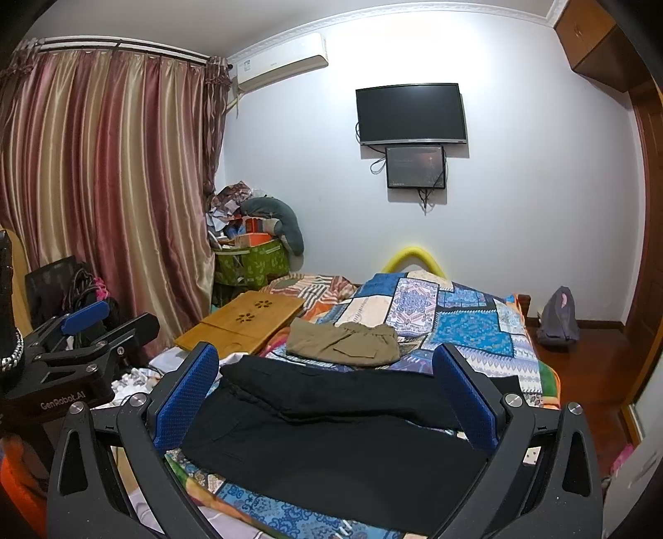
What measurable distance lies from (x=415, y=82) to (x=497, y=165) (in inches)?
31.63

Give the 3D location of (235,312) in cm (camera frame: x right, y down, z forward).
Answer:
(-39.2, 16.1, 106.7)

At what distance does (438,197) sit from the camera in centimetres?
156.6

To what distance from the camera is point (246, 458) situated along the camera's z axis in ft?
1.032

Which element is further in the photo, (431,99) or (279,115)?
(279,115)

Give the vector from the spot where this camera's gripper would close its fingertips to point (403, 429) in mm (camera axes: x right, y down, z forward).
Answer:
(123, 206, 209)

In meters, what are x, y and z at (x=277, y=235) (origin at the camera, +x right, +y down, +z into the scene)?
(-0.373, -0.320, 2.000)

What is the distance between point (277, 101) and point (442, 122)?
4.453 ft

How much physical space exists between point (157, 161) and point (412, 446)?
2.105 m

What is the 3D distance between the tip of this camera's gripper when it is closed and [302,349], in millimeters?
605

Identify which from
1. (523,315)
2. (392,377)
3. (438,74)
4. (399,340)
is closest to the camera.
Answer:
(392,377)

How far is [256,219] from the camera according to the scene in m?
1.944

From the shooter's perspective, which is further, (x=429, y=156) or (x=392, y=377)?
(x=429, y=156)

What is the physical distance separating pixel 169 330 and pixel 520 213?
8.489ft

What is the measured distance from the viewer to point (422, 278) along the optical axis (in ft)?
3.382

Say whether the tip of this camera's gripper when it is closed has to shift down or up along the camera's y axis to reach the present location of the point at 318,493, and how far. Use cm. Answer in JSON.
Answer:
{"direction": "down", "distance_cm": 24.1}

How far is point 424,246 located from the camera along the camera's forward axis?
171.6 centimetres

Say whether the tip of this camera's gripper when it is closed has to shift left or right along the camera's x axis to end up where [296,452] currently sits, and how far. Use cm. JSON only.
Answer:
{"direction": "left", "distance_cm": 4.5}

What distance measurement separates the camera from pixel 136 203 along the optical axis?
1361 mm

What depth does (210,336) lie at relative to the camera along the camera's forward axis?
2.930 feet

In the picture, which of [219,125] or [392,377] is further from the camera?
[219,125]

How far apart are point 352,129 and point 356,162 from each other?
257 millimetres

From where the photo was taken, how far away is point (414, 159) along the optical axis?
1485mm

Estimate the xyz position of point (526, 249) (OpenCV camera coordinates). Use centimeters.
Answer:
(141.7, -18.4, 138.3)

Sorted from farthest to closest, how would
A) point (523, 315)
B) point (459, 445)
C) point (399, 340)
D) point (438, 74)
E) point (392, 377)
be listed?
1. point (438, 74)
2. point (523, 315)
3. point (399, 340)
4. point (392, 377)
5. point (459, 445)

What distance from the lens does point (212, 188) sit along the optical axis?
209.8 centimetres

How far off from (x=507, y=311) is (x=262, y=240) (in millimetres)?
1663
